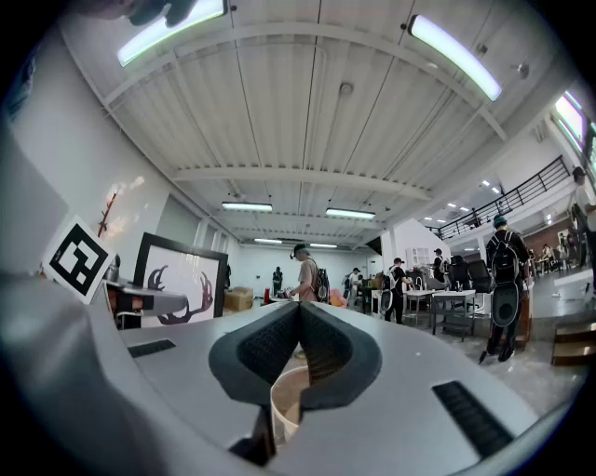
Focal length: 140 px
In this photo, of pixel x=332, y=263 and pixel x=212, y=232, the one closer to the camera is pixel x=212, y=232.
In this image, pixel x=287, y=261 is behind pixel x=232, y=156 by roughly 3.38 m.
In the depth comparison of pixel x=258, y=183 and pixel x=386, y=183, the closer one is pixel x=386, y=183.
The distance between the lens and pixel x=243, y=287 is 4.27 m.
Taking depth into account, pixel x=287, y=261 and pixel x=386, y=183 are 4.30 m apart.
